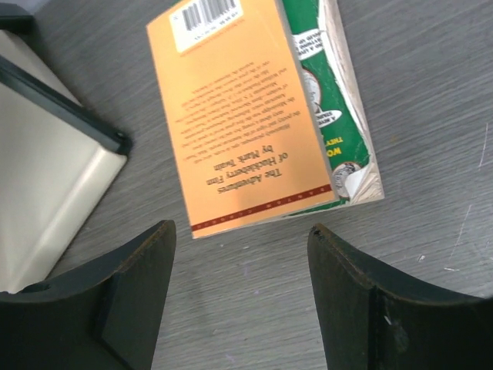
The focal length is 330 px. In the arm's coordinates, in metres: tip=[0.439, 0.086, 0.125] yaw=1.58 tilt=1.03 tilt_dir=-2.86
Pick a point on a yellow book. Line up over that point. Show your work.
Yellow book: at (251, 158)
Going straight down, the gripper lands at: (301, 226)
Gap right in the picture ≈ -0.021 m
Gap up in the picture ≈ 0.045 m
Picture right, in the arm's axes = (cos(yaw), sin(yaw)) = (cos(1.58), sin(1.58)) = (-0.009, 1.000)
Picture up, in the arm's axes = (-sin(yaw), cos(yaw)) = (-1.000, -0.009)
Move = gap right × picture right + gap up × picture up = -0.021 × (-0.009, 1.000) + 0.045 × (-1.000, -0.009) = (-0.045, -0.021) m
New position = tip + move = (0.439, 0.086) + (-0.045, -0.021) = (0.394, 0.065) m
Distance to move = √((-0.045)² + (-0.021)²) = 0.050 m
Lined up before the move (within 0.02 m)? 0.050 ≥ 0.02, so no
